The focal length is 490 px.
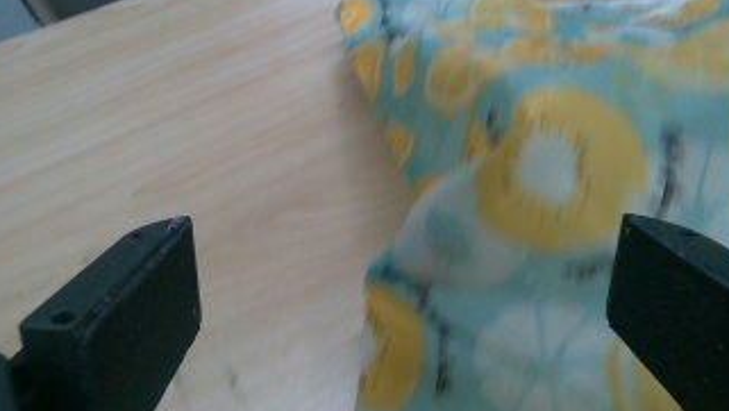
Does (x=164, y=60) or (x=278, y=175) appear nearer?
(x=278, y=175)

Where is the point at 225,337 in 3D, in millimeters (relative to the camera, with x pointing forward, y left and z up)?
(215, 61, -58)

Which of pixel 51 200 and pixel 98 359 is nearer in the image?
pixel 98 359

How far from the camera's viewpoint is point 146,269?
0.256ft

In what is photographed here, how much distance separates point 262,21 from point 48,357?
0.32 metres

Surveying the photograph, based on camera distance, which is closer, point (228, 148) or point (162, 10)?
point (228, 148)

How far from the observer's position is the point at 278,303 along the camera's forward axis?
0.732 feet

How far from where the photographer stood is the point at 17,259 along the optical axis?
9.43 inches

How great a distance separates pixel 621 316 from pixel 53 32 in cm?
39.4

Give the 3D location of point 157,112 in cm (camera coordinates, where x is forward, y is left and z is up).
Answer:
(29.5, 12.5, 5.6)

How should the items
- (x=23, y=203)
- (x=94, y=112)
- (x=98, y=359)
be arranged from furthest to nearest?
(x=94, y=112)
(x=23, y=203)
(x=98, y=359)

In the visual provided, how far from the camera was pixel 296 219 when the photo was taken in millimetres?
248

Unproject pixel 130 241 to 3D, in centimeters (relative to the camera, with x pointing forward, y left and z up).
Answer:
(8.7, 4.2, -0.7)

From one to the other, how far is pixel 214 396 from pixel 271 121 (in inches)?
6.10

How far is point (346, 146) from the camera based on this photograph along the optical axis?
0.27 m

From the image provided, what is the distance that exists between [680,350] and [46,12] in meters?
1.45

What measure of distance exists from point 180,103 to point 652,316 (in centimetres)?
28.0

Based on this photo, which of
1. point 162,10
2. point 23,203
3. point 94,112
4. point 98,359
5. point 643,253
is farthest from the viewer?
point 162,10

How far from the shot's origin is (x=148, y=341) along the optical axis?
0.08 m

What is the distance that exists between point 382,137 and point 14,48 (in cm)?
27.0

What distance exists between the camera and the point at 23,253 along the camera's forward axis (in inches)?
9.51

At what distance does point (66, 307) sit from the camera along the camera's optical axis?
0.06 meters

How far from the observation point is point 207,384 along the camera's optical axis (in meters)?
0.20
